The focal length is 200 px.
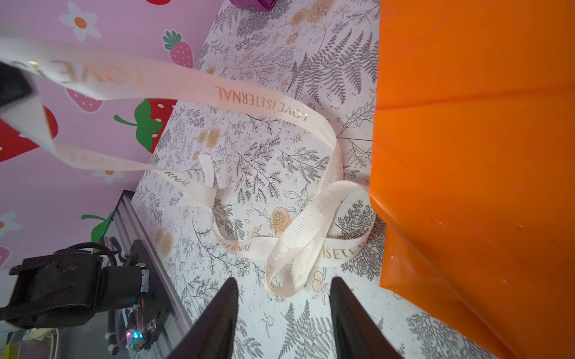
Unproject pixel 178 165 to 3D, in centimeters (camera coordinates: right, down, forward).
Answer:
(-22.4, -1.8, 43.0)

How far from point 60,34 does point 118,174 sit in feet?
0.992

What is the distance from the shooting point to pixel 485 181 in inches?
4.80

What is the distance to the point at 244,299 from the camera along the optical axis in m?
0.240

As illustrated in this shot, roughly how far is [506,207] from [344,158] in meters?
0.123

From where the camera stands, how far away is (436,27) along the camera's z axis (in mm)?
178

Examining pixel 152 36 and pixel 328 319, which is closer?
pixel 328 319

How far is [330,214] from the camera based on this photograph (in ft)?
0.655

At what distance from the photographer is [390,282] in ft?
0.496

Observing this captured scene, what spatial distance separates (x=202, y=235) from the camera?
0.319m

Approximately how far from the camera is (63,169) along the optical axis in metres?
0.474

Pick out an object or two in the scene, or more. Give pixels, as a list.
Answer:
- cream printed ribbon (233, 96)

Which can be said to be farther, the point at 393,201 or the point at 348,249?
the point at 348,249

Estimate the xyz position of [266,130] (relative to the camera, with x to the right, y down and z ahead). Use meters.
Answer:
(-0.025, -0.061, 0.299)

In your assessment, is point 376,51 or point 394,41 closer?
point 394,41

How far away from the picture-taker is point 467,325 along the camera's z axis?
126 millimetres

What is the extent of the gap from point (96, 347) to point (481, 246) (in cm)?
63.1
